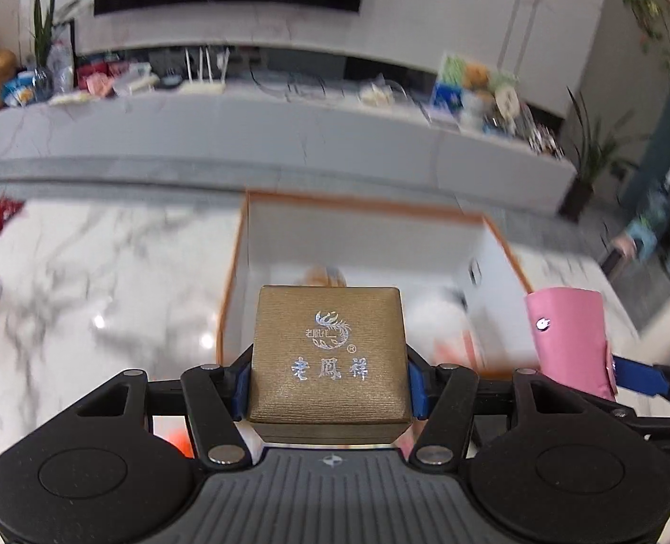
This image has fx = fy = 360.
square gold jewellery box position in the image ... (328, 354)
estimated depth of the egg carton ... Not in frame
